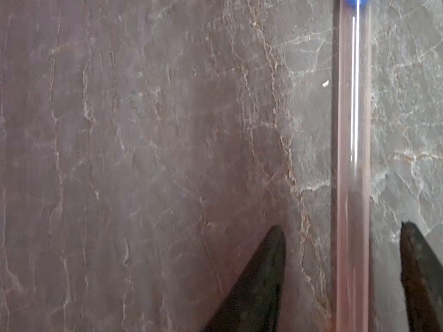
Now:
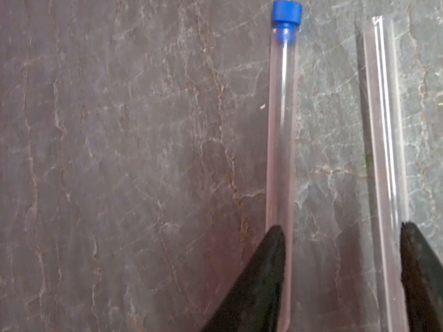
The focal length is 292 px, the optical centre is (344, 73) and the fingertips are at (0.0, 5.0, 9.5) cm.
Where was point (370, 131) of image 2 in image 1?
out of view
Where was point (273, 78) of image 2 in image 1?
[338, 50]
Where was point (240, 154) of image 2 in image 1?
[299, 140]
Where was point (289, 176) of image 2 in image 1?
[362, 164]
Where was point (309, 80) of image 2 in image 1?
[383, 49]
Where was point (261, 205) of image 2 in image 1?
[326, 200]
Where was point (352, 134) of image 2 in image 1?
[441, 111]
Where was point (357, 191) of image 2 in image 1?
out of view
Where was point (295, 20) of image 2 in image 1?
out of view
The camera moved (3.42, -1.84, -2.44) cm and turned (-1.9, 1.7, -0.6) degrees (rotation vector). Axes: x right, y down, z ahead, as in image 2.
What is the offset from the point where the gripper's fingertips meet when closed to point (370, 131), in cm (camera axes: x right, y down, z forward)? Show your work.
In image 1: out of view, so can't triangulate
Depth ≈ 15.0 cm
Right of the camera ≈ 1.3 cm
Down from the camera ≈ 2.8 cm
Offset = (right, down, depth) − fingertips = (1.3, 2.8, 15.0) − (0.0, 5.0, 9.5) = (1.3, -2.2, 5.5) cm
Would the fingertips close on that exact spot? no
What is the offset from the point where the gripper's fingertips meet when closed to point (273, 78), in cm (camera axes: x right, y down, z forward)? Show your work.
In image 1: (338, 50)
Lens distortion: small
Without the rotation = (338, 50) rotated by (1.9, -1.7, 0.6) degrees = (330, 40)
Parallax in x = 330 − 273 = 57 px
Pixels from centre = 330 − 344 = -14 px
Depth = (focal length × move right − pixels from centre × move ahead) / parallax = (292 × 3.42 − (-14) × (-2.44)) / 57 = (998.64 − 34.16) / 57 = 964.48 / 57 = 16.9 cm
Right of the camera = (x − centre x) × depth / focal length = (273 − 344) × 16.9 / 292 = -4.1 cm
Down from the camera = (y − centre y) × depth / focal length = (78 − 73) × 16.9 / 292 = 0.3 cm
Offset = (right, down, depth) − fingertips = (-4.1, 0.3, 16.9) − (0.0, 5.0, 9.5) = (-4.1, -4.7, 7.4) cm
Would the fingertips close on that exact spot? no
